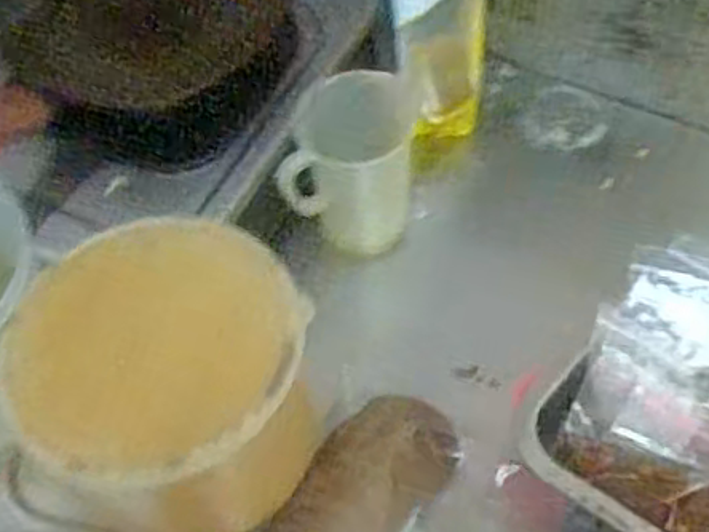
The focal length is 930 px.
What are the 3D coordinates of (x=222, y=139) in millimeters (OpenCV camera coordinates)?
(-112, -107, 783)

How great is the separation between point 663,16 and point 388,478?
460mm

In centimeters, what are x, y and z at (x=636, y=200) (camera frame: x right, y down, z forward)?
(26.8, -6.2, 90.2)

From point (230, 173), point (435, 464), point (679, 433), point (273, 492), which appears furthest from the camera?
point (230, 173)

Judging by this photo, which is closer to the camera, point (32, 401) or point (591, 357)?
point (32, 401)

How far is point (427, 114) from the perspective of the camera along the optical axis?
83.5 centimetres

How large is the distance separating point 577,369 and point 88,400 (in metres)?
0.297

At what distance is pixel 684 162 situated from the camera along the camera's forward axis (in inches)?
34.48

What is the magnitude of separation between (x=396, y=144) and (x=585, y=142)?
208 mm

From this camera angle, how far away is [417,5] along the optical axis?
2.362 ft

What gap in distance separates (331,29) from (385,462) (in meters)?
0.383

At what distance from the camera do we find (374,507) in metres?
0.641

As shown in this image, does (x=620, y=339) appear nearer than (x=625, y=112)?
Yes

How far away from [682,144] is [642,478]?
417 mm

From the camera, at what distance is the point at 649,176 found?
891 millimetres

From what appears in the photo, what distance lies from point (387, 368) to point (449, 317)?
0.083 meters

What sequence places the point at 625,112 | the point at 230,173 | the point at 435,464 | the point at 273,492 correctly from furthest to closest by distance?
1. the point at 625,112
2. the point at 230,173
3. the point at 435,464
4. the point at 273,492

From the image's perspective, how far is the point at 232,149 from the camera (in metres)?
0.783

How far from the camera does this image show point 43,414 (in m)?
0.483

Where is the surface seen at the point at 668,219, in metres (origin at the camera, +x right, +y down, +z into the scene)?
(0.296, -0.044, 0.896)

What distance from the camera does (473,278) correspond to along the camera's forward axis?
95.2cm

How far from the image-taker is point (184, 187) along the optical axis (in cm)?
75.6

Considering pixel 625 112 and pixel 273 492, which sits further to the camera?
pixel 625 112
